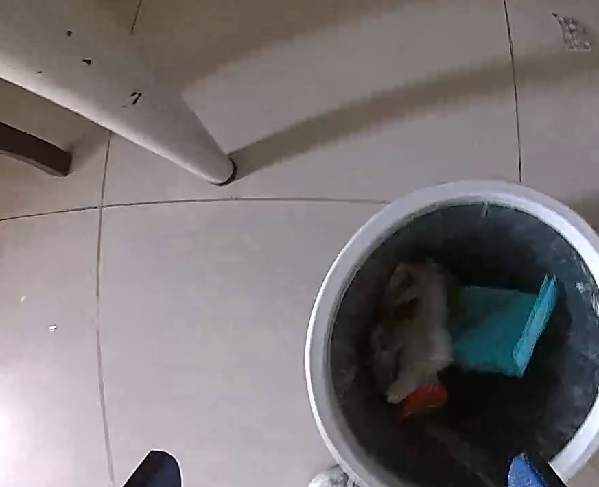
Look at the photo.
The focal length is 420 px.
Operator: What depth does the camera see the point at (378, 480) at (millimeters)? A rough figure will do.
Robot: 262
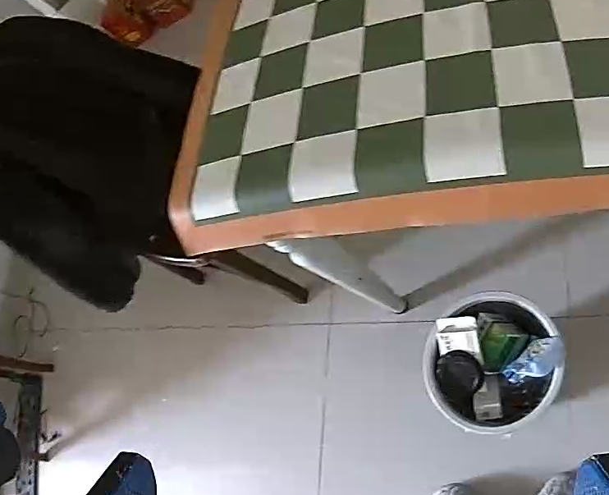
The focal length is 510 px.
Operator: What depth does the camera see the point at (34, 144) at (millimeters)? A rough figure will do.
Robot: 988
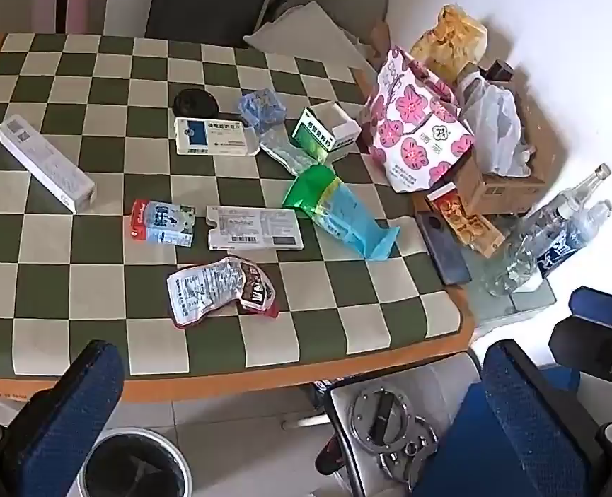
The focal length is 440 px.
Operator: What depth does the camera see the point at (307, 118) at (millimeters)? A rough figure will do.
Robot: 706
